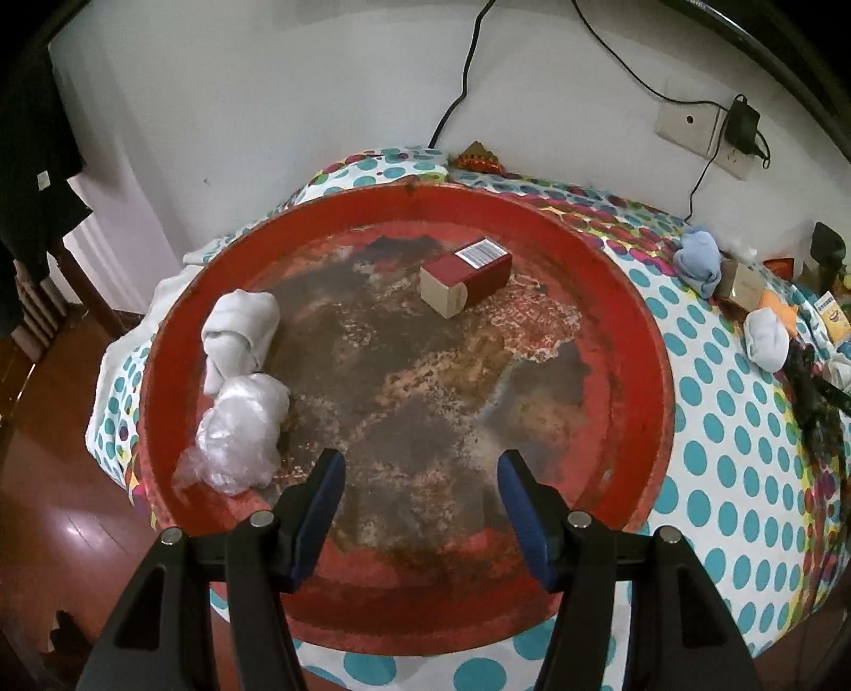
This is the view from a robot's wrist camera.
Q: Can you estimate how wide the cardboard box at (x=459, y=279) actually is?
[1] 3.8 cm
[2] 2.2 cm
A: [1]
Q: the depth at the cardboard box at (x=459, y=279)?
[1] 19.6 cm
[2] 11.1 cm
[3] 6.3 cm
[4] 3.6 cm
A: [1]
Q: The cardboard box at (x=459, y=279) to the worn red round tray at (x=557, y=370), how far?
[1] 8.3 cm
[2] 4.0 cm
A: [1]
